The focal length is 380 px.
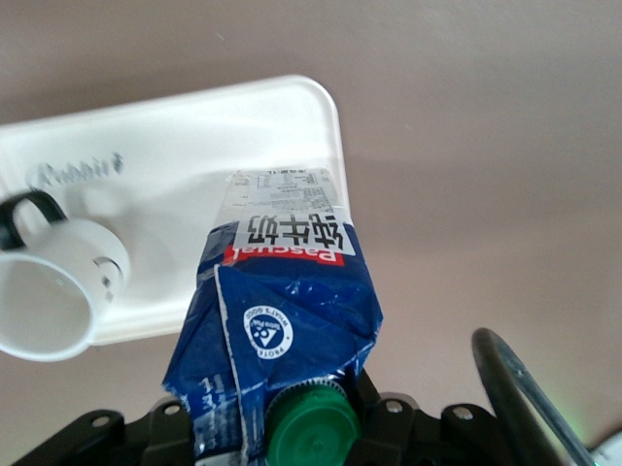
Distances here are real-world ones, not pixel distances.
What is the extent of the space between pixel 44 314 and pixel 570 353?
0.57m

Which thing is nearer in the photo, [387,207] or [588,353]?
[387,207]

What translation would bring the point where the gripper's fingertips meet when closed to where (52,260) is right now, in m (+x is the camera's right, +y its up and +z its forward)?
(-0.179, 0.041, 0.108)

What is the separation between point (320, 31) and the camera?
30.1cm

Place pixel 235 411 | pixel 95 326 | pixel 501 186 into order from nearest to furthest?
pixel 235 411 < pixel 95 326 < pixel 501 186

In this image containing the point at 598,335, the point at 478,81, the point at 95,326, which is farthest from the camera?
the point at 598,335

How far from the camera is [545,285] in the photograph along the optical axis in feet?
1.37

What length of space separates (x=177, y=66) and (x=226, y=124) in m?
0.06

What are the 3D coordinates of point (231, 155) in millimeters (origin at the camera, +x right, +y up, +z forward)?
(-72, 69, 331)

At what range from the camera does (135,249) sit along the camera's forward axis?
0.36 metres

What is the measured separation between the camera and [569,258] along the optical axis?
1.333ft

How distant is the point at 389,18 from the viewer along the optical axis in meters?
0.30

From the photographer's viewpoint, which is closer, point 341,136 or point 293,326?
point 293,326

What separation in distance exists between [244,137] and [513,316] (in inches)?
14.13

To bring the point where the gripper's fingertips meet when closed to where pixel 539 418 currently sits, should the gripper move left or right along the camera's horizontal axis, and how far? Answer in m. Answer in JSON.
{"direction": "right", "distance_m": 0.147}

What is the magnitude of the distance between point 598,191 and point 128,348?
0.52m

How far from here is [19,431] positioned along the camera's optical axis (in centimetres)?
44.6

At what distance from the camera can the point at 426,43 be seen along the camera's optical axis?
1.018ft

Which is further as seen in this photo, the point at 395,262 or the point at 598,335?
the point at 598,335

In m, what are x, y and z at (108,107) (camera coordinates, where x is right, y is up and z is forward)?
(-0.171, 0.106, 0.311)

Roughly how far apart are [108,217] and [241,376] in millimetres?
294

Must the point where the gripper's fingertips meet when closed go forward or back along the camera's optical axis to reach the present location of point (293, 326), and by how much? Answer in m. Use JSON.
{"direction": "back", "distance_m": 0.041}

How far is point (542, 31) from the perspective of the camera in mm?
314

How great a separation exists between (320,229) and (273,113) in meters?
0.18

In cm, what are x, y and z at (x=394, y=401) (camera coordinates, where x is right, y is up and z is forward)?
(2.5, -5.2, 11.6)

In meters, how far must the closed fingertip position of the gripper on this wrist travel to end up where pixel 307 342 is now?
0.05

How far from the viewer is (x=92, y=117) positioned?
31.0 cm
